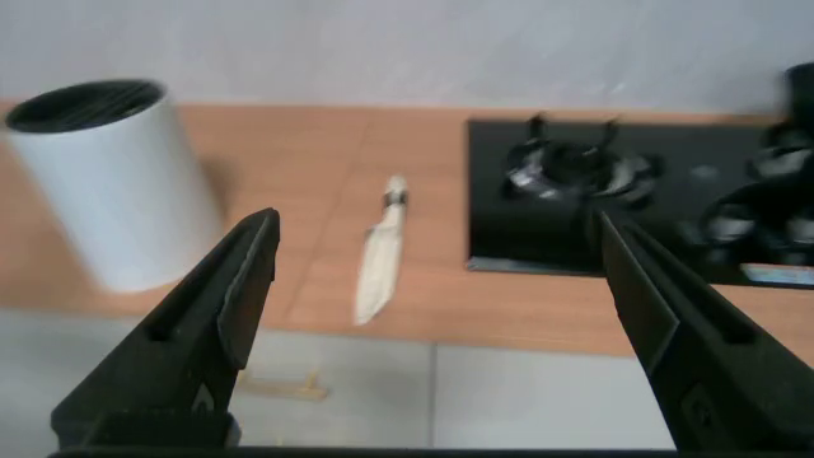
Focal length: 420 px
the knife depth = 49.2 centimeters
width (the knife) = 4.4 centimeters
the holder depth from viewpoint = 40.0 centimeters
straight-line distance the holder to the knife = 27.9 centimeters
the holder real-world length = 23.1 centimeters
